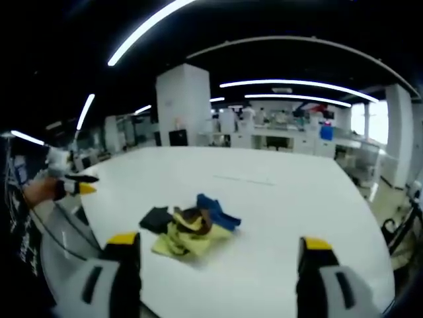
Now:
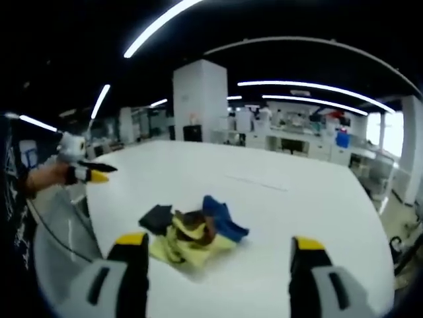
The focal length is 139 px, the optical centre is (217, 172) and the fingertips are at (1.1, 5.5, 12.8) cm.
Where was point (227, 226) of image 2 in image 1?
[221, 217]
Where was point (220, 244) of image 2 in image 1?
[217, 233]
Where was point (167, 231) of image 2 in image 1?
[168, 228]
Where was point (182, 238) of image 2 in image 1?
[184, 230]
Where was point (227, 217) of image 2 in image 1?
[220, 211]
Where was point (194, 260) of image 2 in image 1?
[196, 249]
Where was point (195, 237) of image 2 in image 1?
[194, 229]
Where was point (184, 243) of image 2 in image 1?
[186, 235]
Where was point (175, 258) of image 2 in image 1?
[178, 251]
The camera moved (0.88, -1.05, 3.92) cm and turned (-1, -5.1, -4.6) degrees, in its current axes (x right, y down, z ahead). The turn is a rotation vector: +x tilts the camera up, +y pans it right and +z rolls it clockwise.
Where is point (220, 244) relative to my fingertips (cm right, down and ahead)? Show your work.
Same point in image 1: (217, 233)
Lens distortion: too large to triangulate
Estimated depth: about 23.8 cm
Right of the camera: about 0.6 cm
Down from the camera: about 13.7 cm
Offset = (right, down, depth) - fingertips = (0.6, 13.7, 23.8) - (1.1, 5.5, 12.8) = (-0.5, 8.2, 11.0) cm
Between the fingers? no
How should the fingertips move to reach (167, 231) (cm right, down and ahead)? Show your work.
Same point in image 1: (168, 228)
Lens distortion: too large to triangulate
Estimated depth: about 27.2 cm
Right of the camera: about -10.9 cm
Down from the camera: about 13.0 cm
Offset = (right, down, depth) - fingertips = (-10.9, 13.0, 27.2) - (1.1, 5.5, 12.8) = (-12.0, 7.5, 14.4) cm
Between the fingers? no
